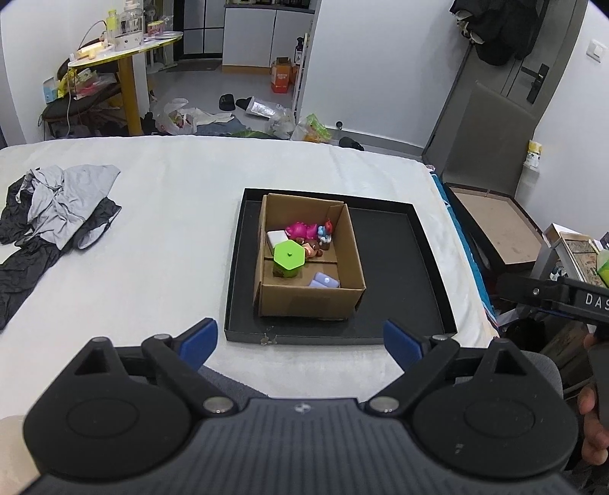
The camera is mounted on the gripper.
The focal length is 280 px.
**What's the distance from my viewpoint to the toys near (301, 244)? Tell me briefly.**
538 millimeters from the camera.

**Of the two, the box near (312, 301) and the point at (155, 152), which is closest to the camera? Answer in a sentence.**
I'd say the box near (312, 301).

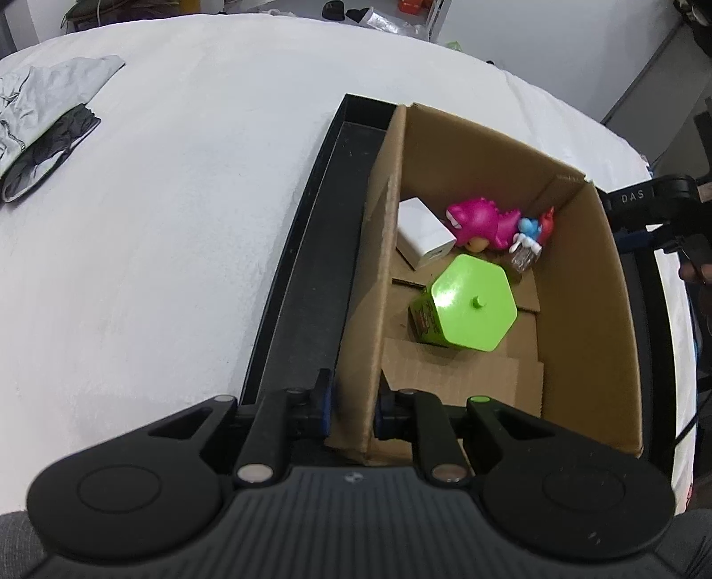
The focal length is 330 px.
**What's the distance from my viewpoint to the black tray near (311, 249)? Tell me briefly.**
242 millimeters from the camera.

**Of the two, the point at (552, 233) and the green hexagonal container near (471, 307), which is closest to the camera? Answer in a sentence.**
I'd say the green hexagonal container near (471, 307).

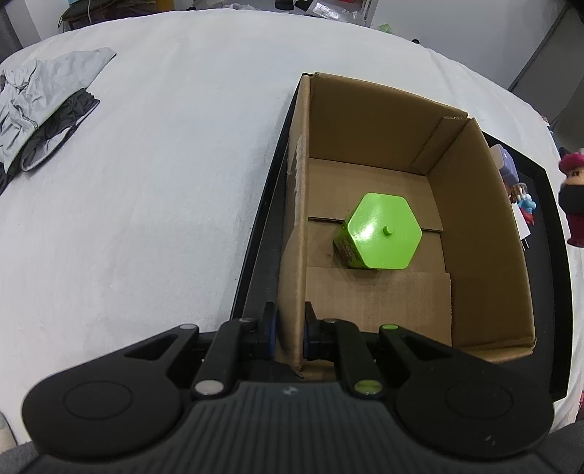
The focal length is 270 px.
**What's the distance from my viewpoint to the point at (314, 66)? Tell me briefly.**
337 millimeters from the camera.

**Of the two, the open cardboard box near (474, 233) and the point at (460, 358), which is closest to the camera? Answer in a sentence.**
I'd say the point at (460, 358).

